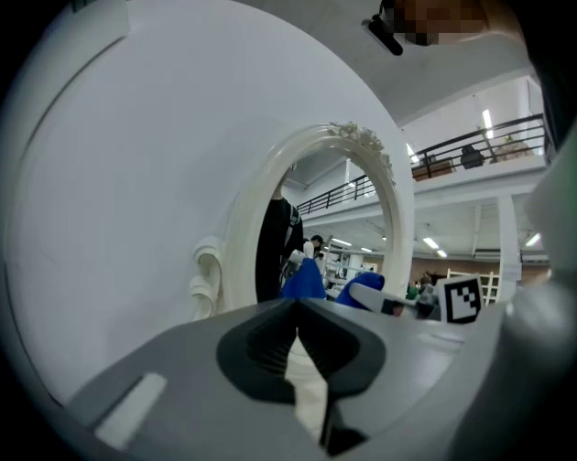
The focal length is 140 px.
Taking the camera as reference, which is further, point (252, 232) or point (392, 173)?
point (392, 173)

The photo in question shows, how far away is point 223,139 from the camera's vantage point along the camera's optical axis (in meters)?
0.230

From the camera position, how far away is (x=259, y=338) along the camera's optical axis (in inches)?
2.53

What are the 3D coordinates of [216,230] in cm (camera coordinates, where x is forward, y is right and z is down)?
(22.5, -12.4, -0.1)

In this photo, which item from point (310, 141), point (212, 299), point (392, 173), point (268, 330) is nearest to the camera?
point (268, 330)

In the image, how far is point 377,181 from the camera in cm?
40.4

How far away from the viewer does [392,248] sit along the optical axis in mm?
416

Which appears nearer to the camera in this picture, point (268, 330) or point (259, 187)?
point (268, 330)

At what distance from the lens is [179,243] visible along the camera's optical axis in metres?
0.198

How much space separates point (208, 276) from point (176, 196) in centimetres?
14.8

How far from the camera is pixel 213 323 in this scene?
6.3 cm

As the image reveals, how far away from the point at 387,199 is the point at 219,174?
0.502 metres

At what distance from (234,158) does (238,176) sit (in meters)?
0.038

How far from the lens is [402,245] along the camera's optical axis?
0.399 m

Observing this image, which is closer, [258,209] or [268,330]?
[268,330]

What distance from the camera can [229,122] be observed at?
23.5 centimetres

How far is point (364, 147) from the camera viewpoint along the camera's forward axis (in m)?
0.334

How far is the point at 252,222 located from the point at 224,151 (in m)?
0.155

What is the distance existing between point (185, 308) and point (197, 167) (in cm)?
24.7

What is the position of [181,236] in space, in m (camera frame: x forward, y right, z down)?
(0.201, -0.179, 0.010)

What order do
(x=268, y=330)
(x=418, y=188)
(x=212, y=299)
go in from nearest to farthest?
(x=268, y=330)
(x=212, y=299)
(x=418, y=188)

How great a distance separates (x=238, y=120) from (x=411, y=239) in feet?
2.602

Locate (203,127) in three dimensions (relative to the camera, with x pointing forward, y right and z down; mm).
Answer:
(216, -171, -206)
